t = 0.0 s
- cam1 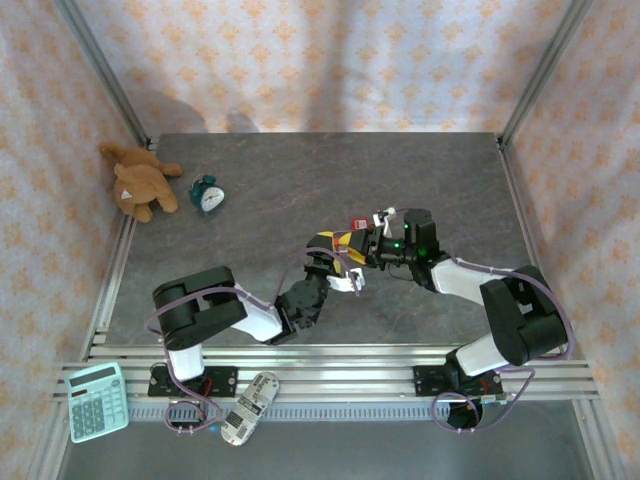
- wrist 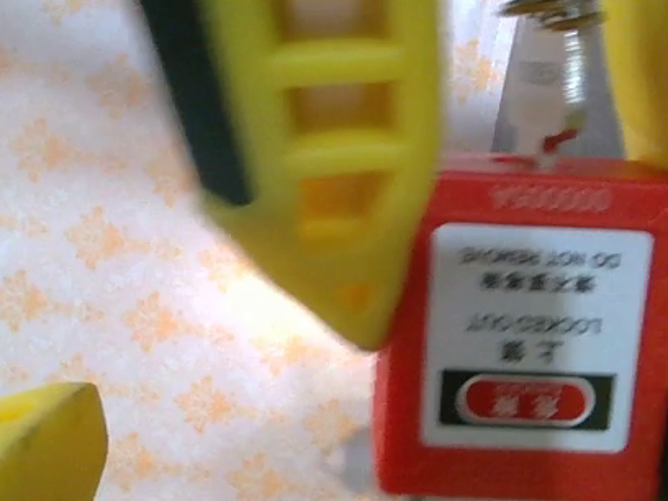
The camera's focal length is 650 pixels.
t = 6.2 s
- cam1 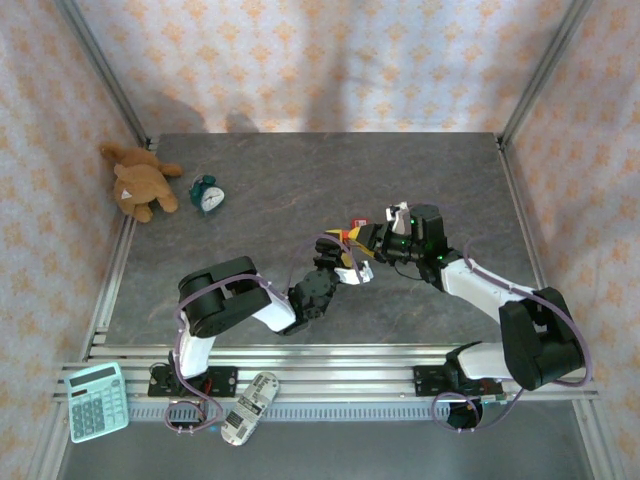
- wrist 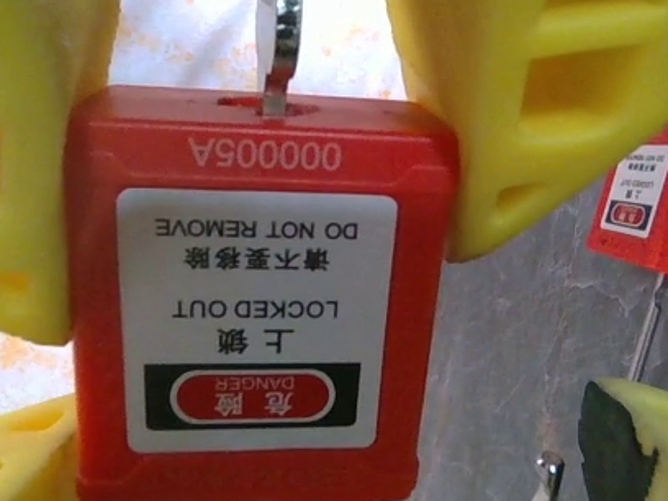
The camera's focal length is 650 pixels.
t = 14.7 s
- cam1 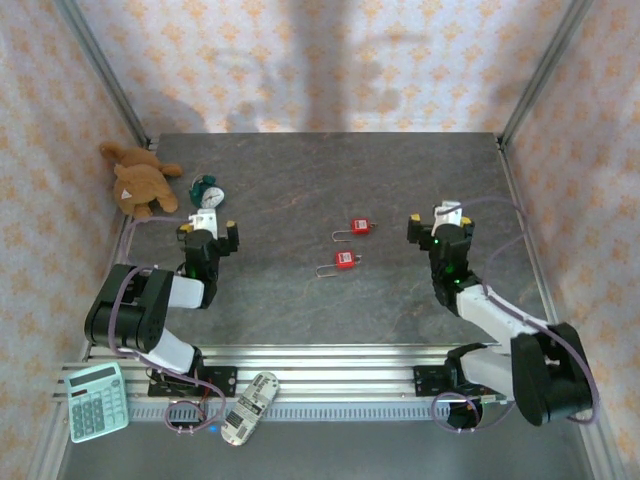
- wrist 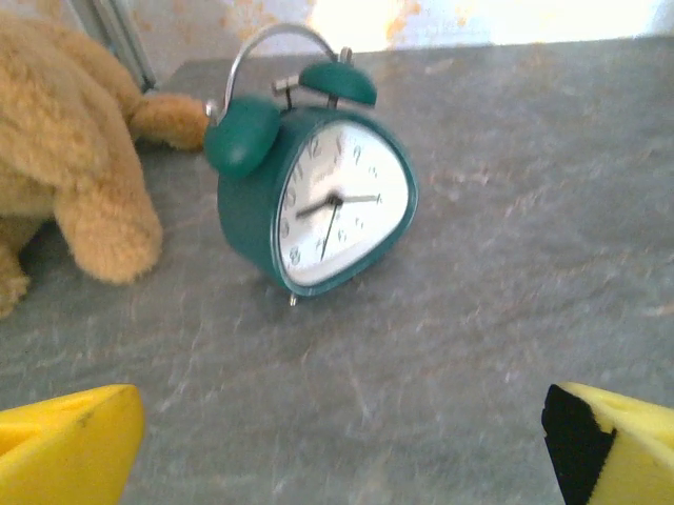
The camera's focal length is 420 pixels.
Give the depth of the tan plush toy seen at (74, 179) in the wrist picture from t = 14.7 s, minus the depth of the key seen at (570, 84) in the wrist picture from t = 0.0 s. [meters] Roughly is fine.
0.11

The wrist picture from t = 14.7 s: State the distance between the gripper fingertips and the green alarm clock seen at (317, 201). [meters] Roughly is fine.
0.11

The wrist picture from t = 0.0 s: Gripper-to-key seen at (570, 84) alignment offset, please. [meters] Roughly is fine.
right by 0.03, up by 0.05

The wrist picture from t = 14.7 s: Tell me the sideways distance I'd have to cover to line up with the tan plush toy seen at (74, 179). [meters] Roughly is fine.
left by 0.12

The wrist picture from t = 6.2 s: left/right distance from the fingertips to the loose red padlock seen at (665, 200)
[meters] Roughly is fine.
right by 0.09

